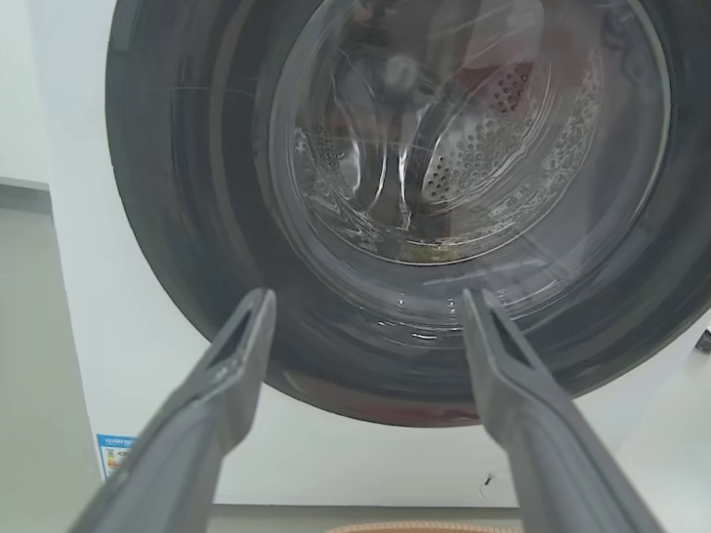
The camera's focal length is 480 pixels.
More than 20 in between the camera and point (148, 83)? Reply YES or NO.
NO

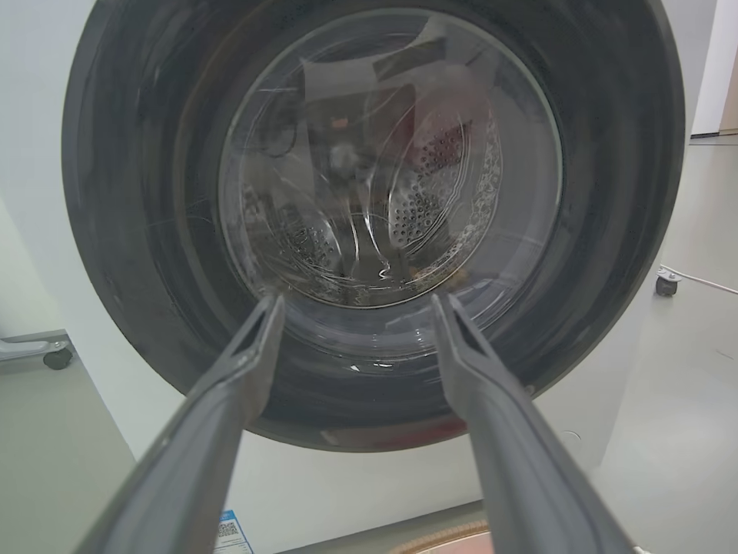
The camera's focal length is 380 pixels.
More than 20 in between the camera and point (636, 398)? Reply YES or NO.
YES

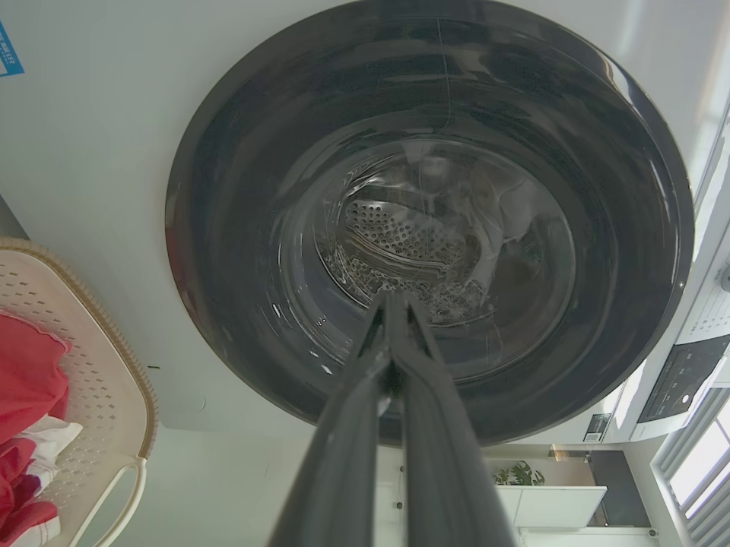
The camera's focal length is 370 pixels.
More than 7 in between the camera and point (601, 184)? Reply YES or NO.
YES

